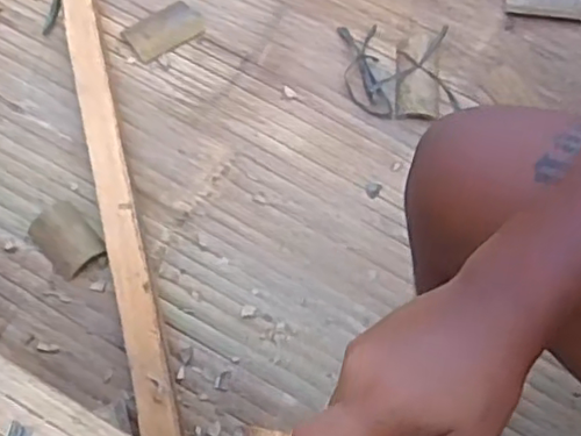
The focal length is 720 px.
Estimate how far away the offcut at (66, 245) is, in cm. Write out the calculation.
Endpoints: (42, 210), (87, 266)
Real size: about 10.1 cm
Apparent size = sqrt((87 - 42)^2 + (266 - 210)^2) = 72 px
Depth = focal length * real size / apparent size = 720 * 10.1 / 72 = 101.0 cm
